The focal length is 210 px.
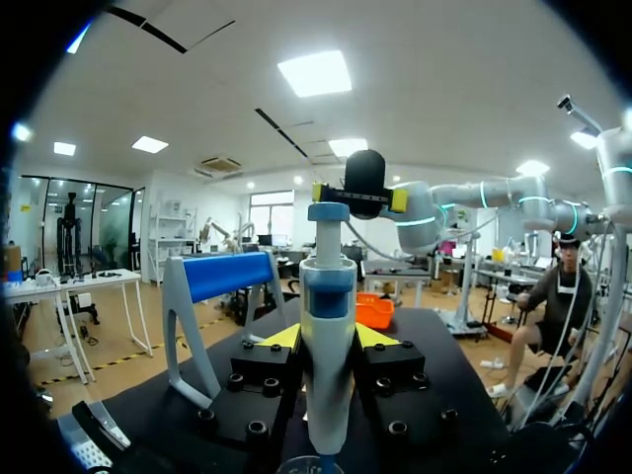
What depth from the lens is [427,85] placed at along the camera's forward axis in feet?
4.83

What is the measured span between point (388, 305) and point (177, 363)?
0.73 metres

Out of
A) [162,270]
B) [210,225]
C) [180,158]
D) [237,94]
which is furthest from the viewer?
[162,270]

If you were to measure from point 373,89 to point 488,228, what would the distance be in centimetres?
519.8

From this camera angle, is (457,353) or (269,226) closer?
(457,353)

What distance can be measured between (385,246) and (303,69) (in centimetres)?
461.9

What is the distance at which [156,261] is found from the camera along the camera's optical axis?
322.7 cm

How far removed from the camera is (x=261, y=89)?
1.70 m

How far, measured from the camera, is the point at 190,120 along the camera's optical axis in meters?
2.02

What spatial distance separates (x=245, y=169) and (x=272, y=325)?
14.729 ft

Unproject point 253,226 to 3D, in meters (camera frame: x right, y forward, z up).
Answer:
(-1.335, 3.648, 0.375)

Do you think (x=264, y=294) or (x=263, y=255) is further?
(x=264, y=294)

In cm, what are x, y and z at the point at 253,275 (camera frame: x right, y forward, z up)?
(-15.7, 42.8, -5.9)

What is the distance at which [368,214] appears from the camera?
0.33m

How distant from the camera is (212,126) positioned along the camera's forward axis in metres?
2.31

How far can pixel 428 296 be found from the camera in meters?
3.84

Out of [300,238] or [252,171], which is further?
[300,238]

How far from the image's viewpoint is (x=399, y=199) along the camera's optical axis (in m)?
0.31

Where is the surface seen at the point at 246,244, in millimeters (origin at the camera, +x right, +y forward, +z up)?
(-966, 2400, 34)

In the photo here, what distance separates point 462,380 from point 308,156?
13.303 ft

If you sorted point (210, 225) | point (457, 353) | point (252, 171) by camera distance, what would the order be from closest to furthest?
point (457, 353) → point (210, 225) → point (252, 171)

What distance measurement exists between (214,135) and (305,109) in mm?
1537

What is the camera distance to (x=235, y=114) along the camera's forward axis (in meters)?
2.11
